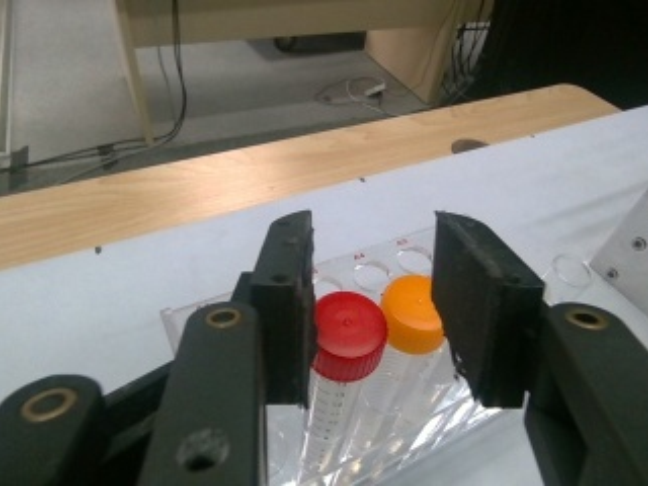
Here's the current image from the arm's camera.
Operator: Estimate the real-world distance between point [452, 430] and the red-capped tube located at [347, 351]. Answer in mm. No need to be exact. Leave out the unit.
Robot: 155
Operator: Point [195, 124] — depth in mm? No need to be exact. Leave out the unit.
Robot: 1649
Operator: How far away from the viewer does point [351, 359] sit in mm? No need to be exact. Leave out the unit.
Robot: 94
Operator: Kindly provide the distance between point [351, 359] and point [195, 124]. Answer in mm. No need to be exact. Leave out the unit.
Robot: 1695
